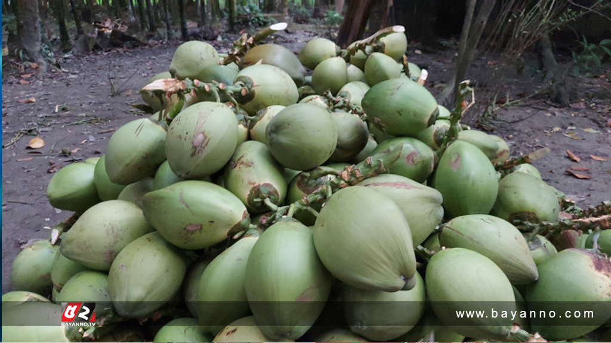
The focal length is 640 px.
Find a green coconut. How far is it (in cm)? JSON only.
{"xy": [286, 280], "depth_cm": 124.7}
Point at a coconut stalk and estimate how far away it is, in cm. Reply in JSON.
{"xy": [457, 115], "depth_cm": 168.2}
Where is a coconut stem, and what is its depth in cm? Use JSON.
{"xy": [336, 183], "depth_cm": 143.3}
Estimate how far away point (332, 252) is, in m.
1.25
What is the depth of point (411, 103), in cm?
167.6
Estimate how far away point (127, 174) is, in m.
1.66
